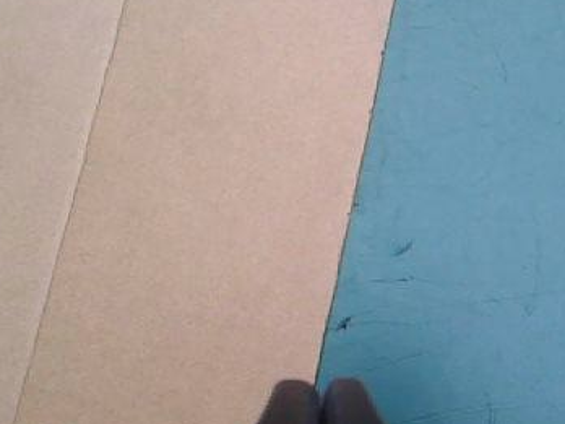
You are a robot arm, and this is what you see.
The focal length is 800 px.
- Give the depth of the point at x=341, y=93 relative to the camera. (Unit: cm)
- approx. 28.7 cm
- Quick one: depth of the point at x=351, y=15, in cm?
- approx. 29.3 cm
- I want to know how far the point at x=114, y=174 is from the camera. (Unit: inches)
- approx. 11.4 in
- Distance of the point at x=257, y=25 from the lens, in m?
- approx. 0.296 m
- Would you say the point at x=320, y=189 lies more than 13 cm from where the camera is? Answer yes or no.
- yes
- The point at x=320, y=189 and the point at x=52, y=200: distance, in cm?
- approx. 9.6 cm
